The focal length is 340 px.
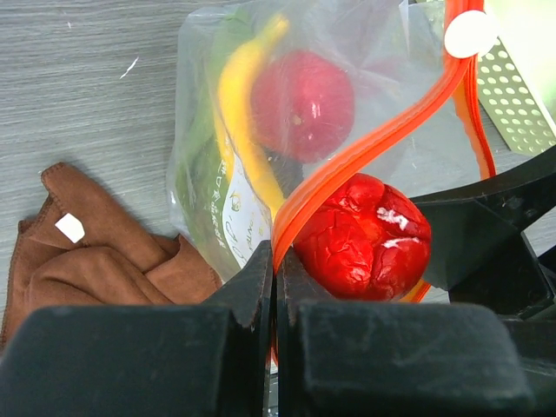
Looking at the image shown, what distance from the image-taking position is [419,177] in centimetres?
41.4

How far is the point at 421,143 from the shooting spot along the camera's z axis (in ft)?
1.319

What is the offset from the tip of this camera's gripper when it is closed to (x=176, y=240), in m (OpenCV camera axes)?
(-0.105, 0.015, 0.210)

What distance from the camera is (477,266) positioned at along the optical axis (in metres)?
0.180

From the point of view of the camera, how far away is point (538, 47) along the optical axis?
40.3cm

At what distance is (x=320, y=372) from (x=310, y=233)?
0.093m

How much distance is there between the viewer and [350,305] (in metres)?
0.035

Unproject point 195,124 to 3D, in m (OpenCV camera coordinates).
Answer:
(-0.079, -0.081, 0.321)

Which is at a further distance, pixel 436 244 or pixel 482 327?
pixel 436 244

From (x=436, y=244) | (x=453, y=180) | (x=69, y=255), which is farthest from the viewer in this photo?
(x=453, y=180)

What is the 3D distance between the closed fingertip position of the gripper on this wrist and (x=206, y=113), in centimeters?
20.6

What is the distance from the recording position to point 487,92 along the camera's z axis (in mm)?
376

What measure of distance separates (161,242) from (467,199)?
0.935 ft

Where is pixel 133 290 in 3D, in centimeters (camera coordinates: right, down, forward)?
(-13.8, 7.7, 32.2)

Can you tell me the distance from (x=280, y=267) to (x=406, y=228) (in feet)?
0.155

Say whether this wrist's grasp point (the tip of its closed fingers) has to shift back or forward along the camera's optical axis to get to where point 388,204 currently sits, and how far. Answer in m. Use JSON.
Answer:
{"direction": "back", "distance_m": 0.025}

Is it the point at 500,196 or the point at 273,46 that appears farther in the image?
the point at 273,46

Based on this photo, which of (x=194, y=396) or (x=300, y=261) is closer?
(x=194, y=396)

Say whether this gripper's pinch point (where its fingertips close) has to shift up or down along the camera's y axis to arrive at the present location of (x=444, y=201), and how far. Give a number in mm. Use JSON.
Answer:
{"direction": "up", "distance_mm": 21}

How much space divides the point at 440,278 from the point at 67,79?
0.336 meters

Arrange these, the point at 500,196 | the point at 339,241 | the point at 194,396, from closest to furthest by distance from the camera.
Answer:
the point at 194,396 < the point at 339,241 < the point at 500,196

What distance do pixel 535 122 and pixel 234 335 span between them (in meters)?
0.423

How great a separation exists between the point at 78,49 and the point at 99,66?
2.0cm

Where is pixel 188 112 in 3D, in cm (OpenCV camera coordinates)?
(-8.6, -9.4, 32.6)

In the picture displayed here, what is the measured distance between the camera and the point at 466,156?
0.423 metres

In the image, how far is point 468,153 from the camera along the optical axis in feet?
1.385

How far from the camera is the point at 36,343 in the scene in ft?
0.106
